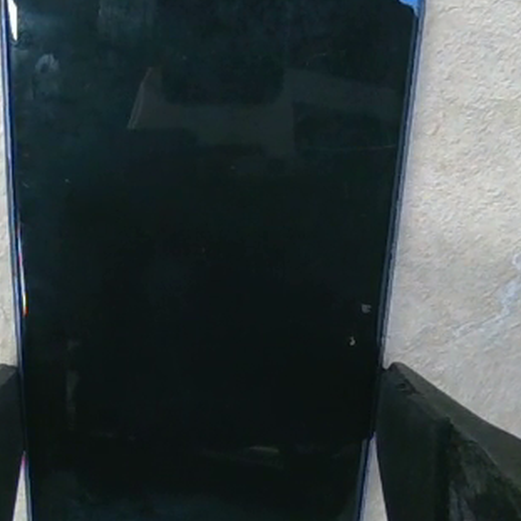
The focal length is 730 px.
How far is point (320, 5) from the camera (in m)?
0.123
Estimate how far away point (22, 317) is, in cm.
14.2
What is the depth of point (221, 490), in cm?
15.5
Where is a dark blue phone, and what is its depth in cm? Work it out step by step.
Position in the image: (206, 260)
Endpoints: (12, 272), (391, 272)
Apparent span = 391 − 12 = 379 px
Real span ≈ 7.2 cm
Distance from the camera = focal length × real span / apparent span = 730 × 7.2 / 379 = 13.9 cm
